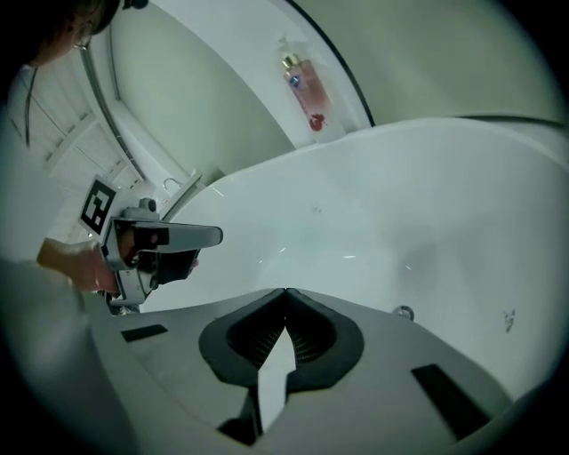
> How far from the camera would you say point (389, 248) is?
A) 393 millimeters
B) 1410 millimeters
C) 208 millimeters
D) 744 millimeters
A) 393 millimeters
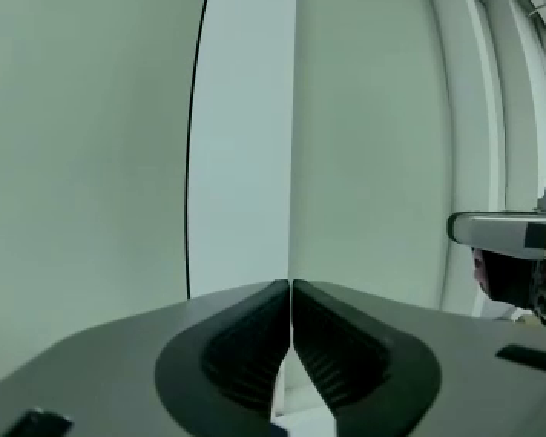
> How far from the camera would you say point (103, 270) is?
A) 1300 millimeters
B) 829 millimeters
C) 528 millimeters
C) 528 millimeters
